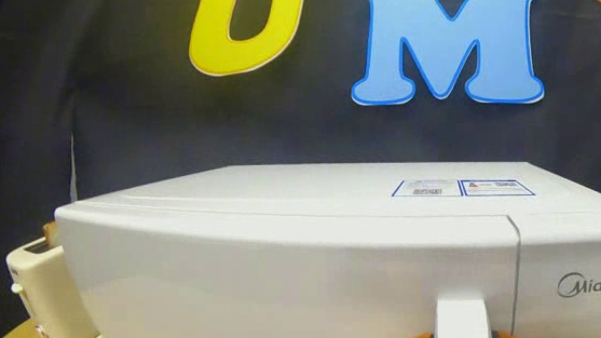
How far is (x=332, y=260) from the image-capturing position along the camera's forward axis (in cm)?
13.4

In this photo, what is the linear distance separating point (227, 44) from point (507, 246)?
0.68 m

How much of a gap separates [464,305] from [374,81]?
485 millimetres

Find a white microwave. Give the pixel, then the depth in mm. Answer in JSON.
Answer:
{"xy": [326, 270], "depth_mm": 136}

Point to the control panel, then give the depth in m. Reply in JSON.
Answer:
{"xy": [587, 301], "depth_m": 0.095}

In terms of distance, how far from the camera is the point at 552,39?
0.43 metres

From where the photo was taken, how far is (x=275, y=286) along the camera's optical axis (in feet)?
0.48

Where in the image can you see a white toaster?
[48,294]

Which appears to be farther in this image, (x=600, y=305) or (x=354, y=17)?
(x=354, y=17)

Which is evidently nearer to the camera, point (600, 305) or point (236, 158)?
point (600, 305)

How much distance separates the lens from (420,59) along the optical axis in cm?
51.3

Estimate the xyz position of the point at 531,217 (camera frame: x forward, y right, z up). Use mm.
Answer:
(120, 92, -23)

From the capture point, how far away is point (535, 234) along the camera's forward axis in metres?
0.10

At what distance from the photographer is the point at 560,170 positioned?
42.8cm

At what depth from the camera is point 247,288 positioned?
15.2 centimetres

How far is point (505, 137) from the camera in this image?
465 millimetres

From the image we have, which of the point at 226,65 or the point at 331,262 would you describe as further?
the point at 226,65

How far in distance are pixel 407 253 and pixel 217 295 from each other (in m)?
0.10

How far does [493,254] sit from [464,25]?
513mm

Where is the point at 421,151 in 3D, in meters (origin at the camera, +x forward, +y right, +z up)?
(0.517, 0.183, 0.031)
